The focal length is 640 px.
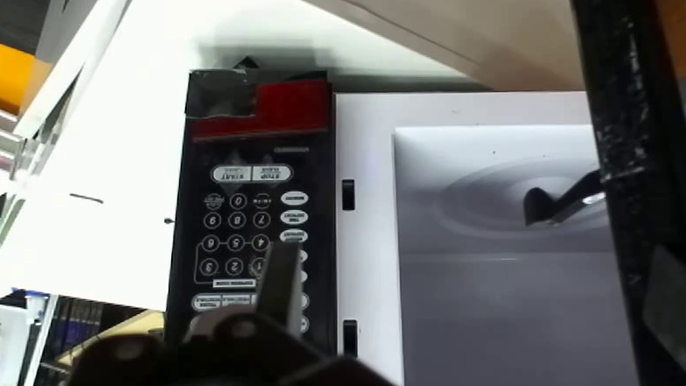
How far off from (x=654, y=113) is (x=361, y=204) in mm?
279

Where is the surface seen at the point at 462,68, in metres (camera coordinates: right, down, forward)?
(0.091, -0.094, 0.484)

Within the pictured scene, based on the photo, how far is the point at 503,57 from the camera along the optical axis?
52.1cm

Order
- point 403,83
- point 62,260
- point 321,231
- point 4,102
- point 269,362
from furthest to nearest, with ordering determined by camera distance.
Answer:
point 4,102, point 62,260, point 403,83, point 321,231, point 269,362

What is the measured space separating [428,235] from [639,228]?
43.6cm

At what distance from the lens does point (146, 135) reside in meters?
0.59

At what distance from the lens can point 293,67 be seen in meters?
0.48

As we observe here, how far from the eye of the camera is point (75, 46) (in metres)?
0.67

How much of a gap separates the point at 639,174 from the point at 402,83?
1.114ft

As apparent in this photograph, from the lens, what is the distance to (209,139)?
423 mm

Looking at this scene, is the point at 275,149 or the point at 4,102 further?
the point at 4,102

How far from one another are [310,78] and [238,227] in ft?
0.38

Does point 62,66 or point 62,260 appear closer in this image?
point 62,66

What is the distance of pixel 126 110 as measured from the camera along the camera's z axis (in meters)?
0.55

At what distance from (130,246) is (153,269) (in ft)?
0.32

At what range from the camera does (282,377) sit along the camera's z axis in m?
0.10

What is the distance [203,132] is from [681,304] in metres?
0.33

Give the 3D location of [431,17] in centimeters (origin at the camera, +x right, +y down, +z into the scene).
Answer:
(6.7, -13.3, 48.5)

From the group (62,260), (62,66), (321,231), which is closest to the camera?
(321,231)

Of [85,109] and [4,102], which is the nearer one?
[85,109]

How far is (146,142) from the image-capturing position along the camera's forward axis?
1.969 feet

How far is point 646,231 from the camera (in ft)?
0.52

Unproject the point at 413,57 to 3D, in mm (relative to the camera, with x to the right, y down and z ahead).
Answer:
(51, -98, 461)
